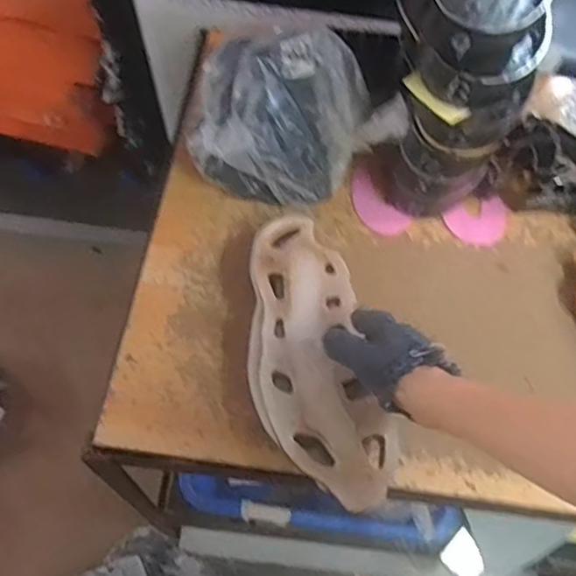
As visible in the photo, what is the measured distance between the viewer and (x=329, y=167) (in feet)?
2.377

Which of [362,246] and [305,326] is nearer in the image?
[305,326]

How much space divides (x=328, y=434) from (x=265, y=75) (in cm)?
41.0

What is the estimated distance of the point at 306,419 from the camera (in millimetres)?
567

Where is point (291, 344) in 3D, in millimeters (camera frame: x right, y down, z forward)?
(4, 55, 603)

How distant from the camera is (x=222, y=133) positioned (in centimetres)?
70.3

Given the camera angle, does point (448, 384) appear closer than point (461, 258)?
Yes

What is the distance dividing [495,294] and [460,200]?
12.7 centimetres

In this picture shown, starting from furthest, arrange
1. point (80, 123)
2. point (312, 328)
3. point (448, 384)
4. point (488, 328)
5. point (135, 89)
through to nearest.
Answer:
point (80, 123) → point (135, 89) → point (488, 328) → point (312, 328) → point (448, 384)

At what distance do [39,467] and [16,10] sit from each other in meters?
0.942

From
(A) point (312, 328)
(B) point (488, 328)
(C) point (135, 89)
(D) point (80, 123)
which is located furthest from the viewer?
(D) point (80, 123)

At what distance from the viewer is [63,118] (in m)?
1.376

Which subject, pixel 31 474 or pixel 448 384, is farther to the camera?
pixel 31 474

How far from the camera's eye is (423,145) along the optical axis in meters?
0.641

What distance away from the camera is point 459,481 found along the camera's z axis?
0.593 m

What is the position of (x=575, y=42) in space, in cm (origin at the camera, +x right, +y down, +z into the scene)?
(60.3, -51.5, 129.5)

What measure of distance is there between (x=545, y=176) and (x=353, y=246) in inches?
9.66

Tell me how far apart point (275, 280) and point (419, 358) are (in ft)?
0.654

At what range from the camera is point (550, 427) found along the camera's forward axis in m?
0.390

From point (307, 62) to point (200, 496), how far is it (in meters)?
0.610

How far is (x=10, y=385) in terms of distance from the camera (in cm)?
130.1

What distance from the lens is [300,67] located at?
0.716m

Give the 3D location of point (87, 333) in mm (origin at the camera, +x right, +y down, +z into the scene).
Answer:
(-469, 107, 1440)
